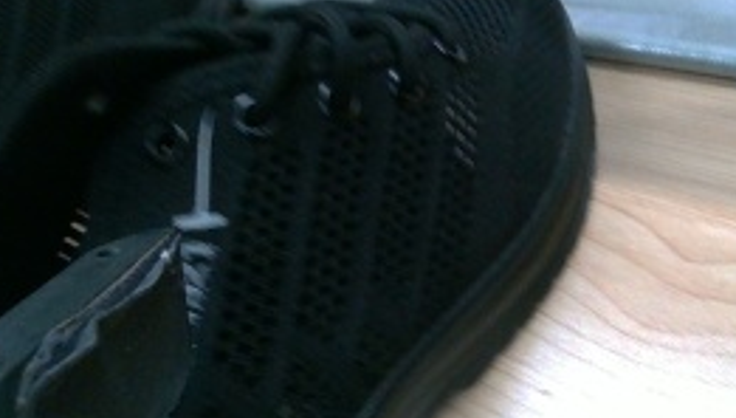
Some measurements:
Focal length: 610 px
Pixel <204, 100> appears at a camera distance of 0.129m.
Looking through the camera, pixel <573, 49> is about 0.188m away.
The camera is separated from pixel <136, 317> by 0.080m.
Of pixel <387, 249> and pixel <689, 165>, the one in front from the camera's view is pixel <387, 249>.
Pixel <537, 295> is at a depth of 0.179m.
